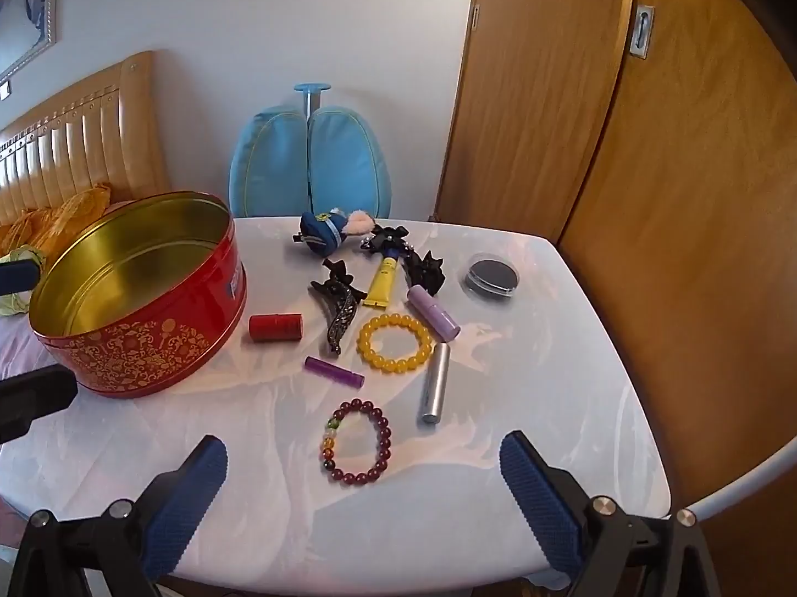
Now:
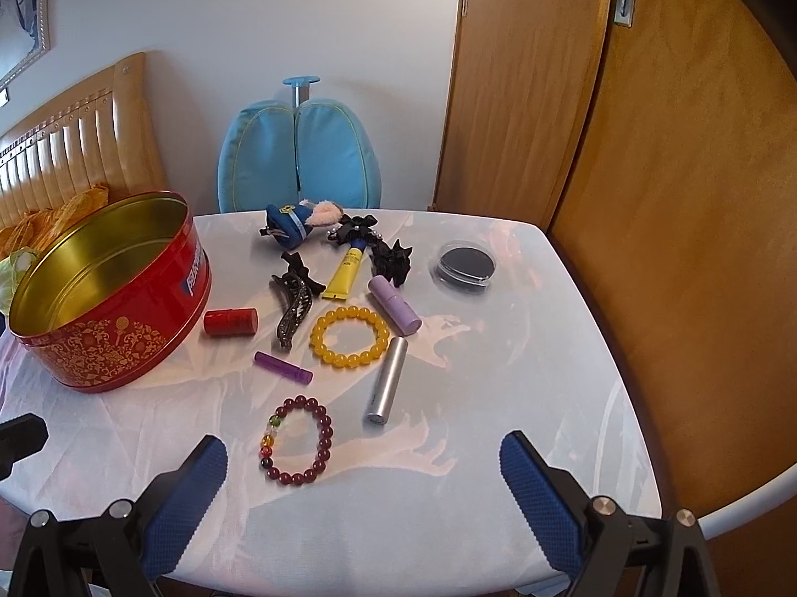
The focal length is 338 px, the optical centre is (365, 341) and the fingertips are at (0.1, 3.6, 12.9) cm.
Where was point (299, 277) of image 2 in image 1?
[344, 284]
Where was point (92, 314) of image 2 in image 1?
[138, 315]
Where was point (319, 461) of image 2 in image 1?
[381, 460]
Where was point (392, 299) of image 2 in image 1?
[432, 308]
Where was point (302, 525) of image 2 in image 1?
[369, 523]
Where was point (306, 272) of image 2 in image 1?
[349, 280]
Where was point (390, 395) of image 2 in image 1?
[441, 396]
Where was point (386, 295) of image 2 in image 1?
[427, 303]
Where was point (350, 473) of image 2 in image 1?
[410, 470]
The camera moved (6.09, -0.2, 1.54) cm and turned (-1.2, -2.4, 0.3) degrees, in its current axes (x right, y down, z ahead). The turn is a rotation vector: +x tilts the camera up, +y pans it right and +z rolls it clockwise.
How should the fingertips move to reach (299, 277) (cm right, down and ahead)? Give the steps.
In image 1: (344, 284)
Lens distortion: small
With the camera's turn undone = (344, 284) rotated by (1.2, 2.4, -0.3) degrees = (358, 277)
Parallax in x = 358 - 299 = 59 px
Pixels from centre = 358 - 365 = -7 px
Depth = (focal length × move right - pixels from centre × move ahead) / parallax = (338 × 6.09 - (-7) × 1.54) / 59 = (2058.42 - (-10.78)) / 59 = 2069.2 / 59 = 35.1 cm
Right of the camera ≈ -7.0 cm
Down from the camera ≈ -6.8 cm
From the fingertips = (right, down, depth) - fingertips = (-7.0, -6.8, 35.1) - (0.1, 3.6, 12.9) = (-7.1, -10.4, 22.2) cm
Would the fingertips close on that exact spot? no
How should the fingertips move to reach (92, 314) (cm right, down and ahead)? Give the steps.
In image 1: (138, 315)
Lens distortion: too large to triangulate
Depth ≈ 21.9 cm
Right of the camera ≈ -23.5 cm
Down from the camera ≈ -2.3 cm
From the fingertips = (right, down, depth) - fingertips = (-23.5, -2.3, 21.9) - (0.1, 3.6, 12.9) = (-23.6, -5.9, 9.0) cm
Would the fingertips close on that exact spot? no
